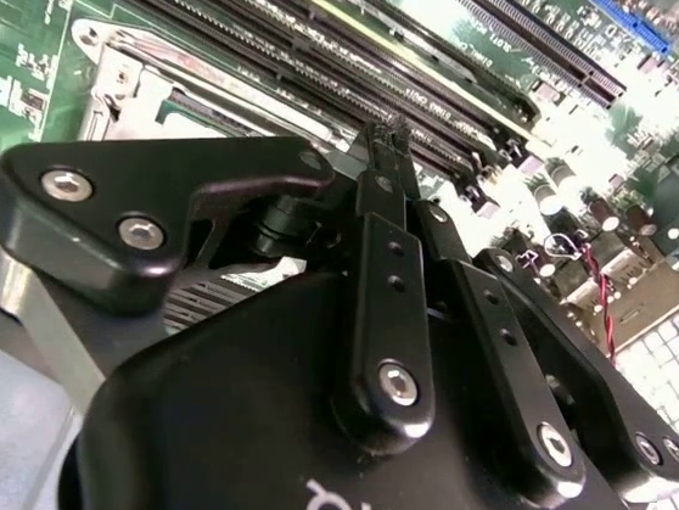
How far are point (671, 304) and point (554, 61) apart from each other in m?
0.099

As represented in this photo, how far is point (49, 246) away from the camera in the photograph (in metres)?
0.070

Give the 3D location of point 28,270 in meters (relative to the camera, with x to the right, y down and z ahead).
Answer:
(-0.047, 0.002, 0.073)

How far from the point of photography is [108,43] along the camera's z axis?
14.0cm

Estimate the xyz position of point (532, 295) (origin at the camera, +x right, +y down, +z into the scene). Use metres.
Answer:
(0.049, 0.010, 0.121)

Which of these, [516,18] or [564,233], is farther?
[564,233]

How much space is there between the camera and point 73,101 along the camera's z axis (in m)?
0.154

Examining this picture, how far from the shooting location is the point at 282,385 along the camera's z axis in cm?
6.8

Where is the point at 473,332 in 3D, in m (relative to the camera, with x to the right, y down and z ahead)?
(0.025, 0.015, 0.091)

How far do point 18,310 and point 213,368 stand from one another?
1.51 inches

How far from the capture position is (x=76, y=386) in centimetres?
7.1

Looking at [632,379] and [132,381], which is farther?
[632,379]

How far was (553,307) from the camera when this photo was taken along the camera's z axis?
0.120 metres

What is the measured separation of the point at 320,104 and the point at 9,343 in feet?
0.355

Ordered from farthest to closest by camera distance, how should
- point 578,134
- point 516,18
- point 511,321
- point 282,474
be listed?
point 578,134 > point 516,18 > point 511,321 > point 282,474

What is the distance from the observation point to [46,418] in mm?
178

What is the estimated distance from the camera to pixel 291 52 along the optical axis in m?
0.143

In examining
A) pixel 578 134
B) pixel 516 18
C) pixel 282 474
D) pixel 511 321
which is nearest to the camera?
pixel 282 474

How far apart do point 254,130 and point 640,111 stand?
0.425ft

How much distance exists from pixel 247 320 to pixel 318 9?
10.1 cm

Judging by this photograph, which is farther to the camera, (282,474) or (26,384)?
(26,384)

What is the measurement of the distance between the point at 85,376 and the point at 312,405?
3.2 cm

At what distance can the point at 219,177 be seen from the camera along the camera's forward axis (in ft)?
0.311
